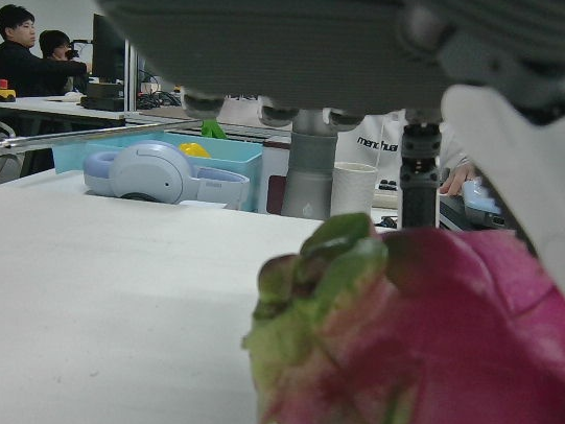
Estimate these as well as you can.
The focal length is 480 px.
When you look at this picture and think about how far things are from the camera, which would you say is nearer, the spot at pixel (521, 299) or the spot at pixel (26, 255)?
The spot at pixel (521, 299).
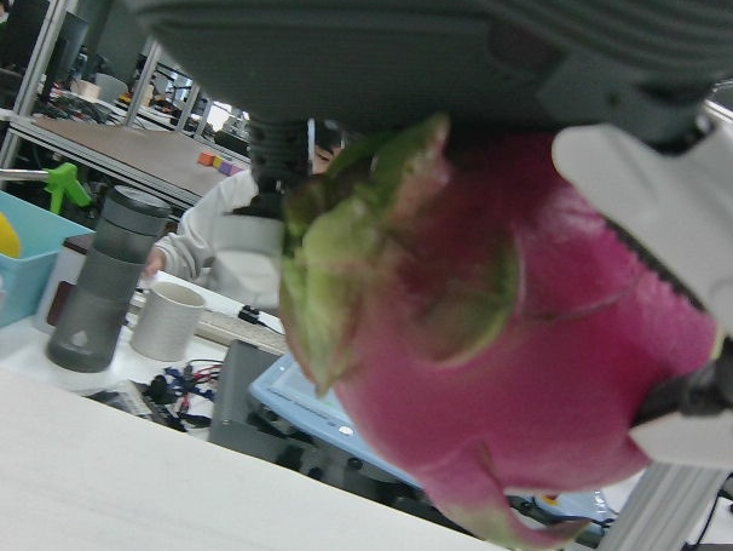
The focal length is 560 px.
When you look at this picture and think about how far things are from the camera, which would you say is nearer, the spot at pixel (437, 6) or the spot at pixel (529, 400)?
The spot at pixel (437, 6).
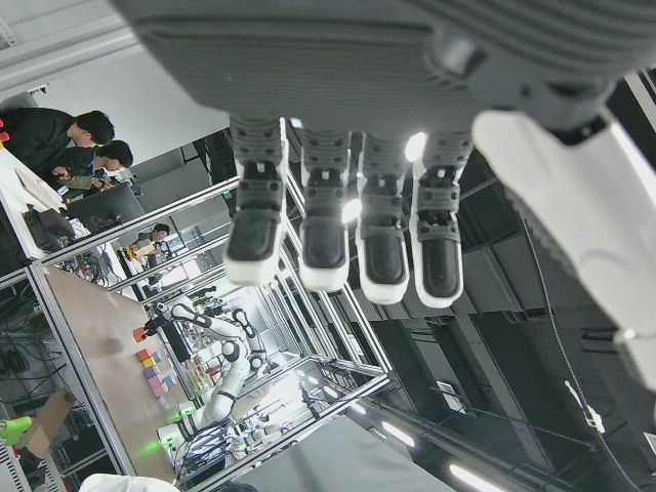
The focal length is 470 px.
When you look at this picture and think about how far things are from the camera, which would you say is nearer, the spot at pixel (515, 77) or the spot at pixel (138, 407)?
The spot at pixel (515, 77).
